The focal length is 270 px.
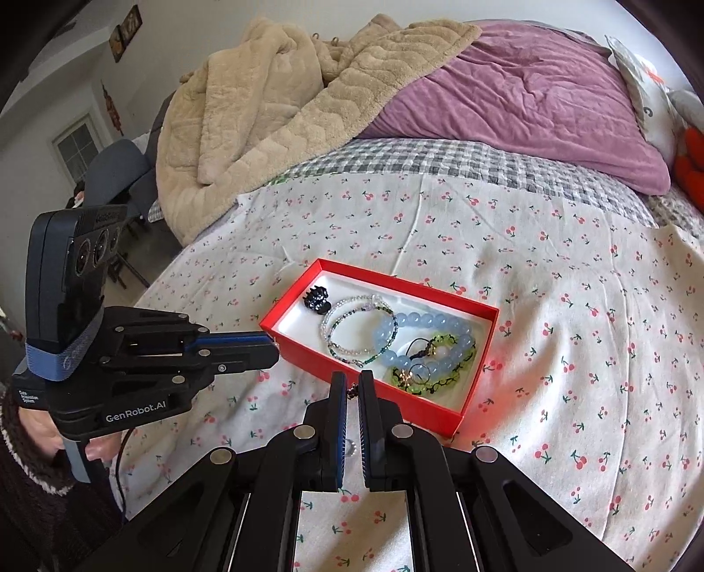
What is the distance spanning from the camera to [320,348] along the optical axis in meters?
0.225

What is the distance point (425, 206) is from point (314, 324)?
0.236 m

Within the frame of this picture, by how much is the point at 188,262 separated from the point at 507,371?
1.868 ft

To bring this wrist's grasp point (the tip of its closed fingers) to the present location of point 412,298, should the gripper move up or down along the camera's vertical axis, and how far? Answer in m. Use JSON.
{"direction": "up", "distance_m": 0.046}

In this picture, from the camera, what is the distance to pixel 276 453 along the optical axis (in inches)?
2.72

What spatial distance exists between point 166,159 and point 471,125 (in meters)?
0.910

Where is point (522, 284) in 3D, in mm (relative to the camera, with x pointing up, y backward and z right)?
(25, -240, 175)

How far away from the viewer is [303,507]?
17.0cm

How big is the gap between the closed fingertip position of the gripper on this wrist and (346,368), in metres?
0.057

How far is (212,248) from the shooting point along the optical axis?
48.3 centimetres

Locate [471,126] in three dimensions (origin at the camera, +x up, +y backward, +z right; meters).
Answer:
(0.388, -0.437, 0.250)

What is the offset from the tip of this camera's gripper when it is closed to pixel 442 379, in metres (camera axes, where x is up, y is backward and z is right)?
(-0.013, -0.051, 0.062)

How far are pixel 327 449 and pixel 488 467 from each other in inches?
1.88

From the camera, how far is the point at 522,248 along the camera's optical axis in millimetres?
280

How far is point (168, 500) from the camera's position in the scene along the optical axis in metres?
0.045

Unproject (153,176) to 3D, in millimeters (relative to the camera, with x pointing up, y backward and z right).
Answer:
(647, -931, -970)

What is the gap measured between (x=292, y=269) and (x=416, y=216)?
183 mm

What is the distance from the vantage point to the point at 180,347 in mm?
155

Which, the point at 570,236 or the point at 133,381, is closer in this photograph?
the point at 133,381

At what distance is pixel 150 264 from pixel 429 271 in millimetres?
1898

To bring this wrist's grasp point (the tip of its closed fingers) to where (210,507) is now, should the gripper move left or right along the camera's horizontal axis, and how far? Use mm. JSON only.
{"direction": "left", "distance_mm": 36}

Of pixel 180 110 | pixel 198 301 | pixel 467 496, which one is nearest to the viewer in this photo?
pixel 467 496

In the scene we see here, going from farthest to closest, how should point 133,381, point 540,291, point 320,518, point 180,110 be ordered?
point 180,110 → point 540,291 → point 320,518 → point 133,381

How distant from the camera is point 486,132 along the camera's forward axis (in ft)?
1.418

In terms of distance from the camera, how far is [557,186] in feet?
0.978

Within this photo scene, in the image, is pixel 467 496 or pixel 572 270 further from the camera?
pixel 572 270

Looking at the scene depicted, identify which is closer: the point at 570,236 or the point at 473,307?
the point at 473,307
